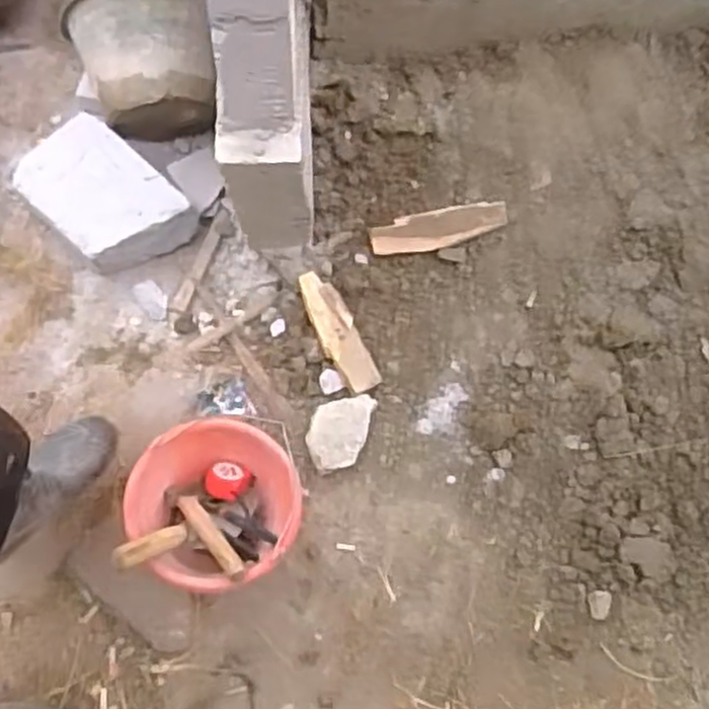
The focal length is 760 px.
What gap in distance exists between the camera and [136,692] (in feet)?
3.678

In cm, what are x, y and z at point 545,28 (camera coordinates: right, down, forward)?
(33.4, -57.0, 131.9)

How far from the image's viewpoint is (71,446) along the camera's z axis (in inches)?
44.49

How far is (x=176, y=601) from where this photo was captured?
3.844 ft

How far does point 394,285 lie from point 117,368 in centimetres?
49.8

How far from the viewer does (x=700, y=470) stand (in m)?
1.238

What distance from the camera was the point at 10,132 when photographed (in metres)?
1.454

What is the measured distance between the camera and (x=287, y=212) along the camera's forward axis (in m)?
1.172

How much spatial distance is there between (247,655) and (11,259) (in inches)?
31.43

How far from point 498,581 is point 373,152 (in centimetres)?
73.8

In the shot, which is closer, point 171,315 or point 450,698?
point 450,698

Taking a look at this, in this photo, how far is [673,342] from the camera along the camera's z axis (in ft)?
4.172

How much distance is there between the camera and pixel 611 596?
3.913 ft

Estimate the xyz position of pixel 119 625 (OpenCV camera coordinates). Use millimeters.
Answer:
(-357, 410, 1156)

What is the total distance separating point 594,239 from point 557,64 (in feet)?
1.058

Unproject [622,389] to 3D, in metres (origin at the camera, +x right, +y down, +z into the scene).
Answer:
(0.438, 0.057, 1.257)

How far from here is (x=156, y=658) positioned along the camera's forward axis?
1139 mm

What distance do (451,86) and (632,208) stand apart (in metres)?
0.379

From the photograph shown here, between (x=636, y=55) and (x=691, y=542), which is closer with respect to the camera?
(x=691, y=542)

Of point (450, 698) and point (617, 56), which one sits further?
point (617, 56)

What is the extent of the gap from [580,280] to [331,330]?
0.435m
